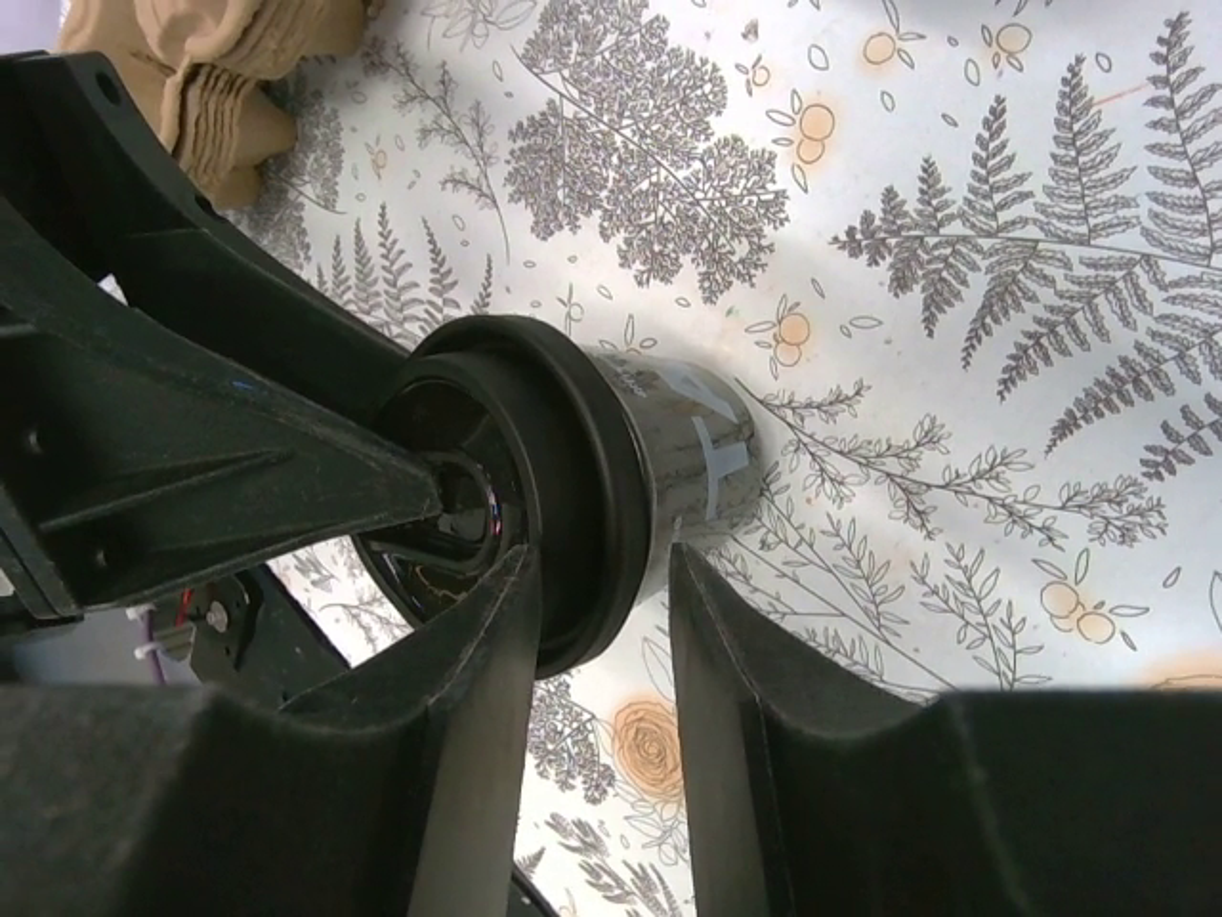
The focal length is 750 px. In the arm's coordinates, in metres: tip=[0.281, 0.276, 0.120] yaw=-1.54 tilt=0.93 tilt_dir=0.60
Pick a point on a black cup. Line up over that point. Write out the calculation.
Black cup: pixel (596, 457)
Where the gripper would land: (638, 552)
Error right in the picture ≈ -0.006 m
Error up in the picture ≈ 0.020 m
Picture right, in the arm's axes = (cos(yaw), sin(yaw)) = (cos(-1.54), sin(-1.54)) = (0.031, -1.000)
Picture up, in the arm's axes = (-sin(yaw), cos(yaw)) = (1.000, 0.031)
Move = error right * picture right + error up * picture up = -0.006 * (0.031, -1.000) + 0.020 * (1.000, 0.031) = (0.020, 0.007) m
Target = tip + move = (0.281, 0.276) + (0.020, 0.007) = (0.301, 0.283) m
Distance to move = sqrt(0.020^2 + 0.007^2) = 0.021 m
Lined up to begin with (within 0.02 m)? 0.021 >= 0.02, so no
